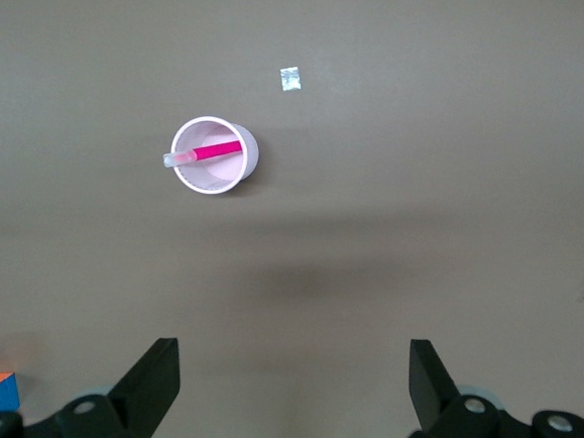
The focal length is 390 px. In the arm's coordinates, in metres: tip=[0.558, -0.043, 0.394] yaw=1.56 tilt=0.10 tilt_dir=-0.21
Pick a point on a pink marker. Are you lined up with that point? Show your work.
Pink marker: at (172, 159)
Spot straight below the gripper: (319, 192)
Offset right in the image: about -0.164 m
Offset up in the image: about 0.058 m
Image right, in the arm's axes = (cos(yaw), sin(yaw)) = (cos(1.56), sin(1.56)) = (0.011, 1.000)
Image up, in the arm's axes = (-sin(yaw), cos(yaw)) = (-1.000, 0.011)
Move = offset right * image right + offset up * image up = -0.164 * (0.011, 1.000) + 0.058 * (-1.000, 0.011) = (-0.060, -0.163) m
Goal = tip + move = (0.558, -0.043) + (-0.060, -0.163) = (0.498, -0.206) m
Length of the move = sqrt((-0.060)^2 + (-0.163)^2) = 0.174 m
Lined up (within 0.02 m)? 0.174 >= 0.02, so no
